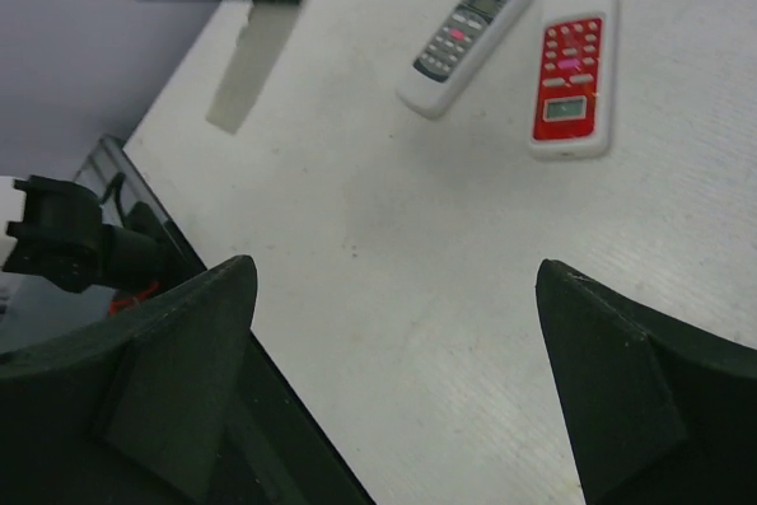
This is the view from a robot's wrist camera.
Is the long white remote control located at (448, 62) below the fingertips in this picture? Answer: no
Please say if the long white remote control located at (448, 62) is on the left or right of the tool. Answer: right
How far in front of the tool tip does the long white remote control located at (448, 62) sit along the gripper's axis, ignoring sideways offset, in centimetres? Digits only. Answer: 27.2
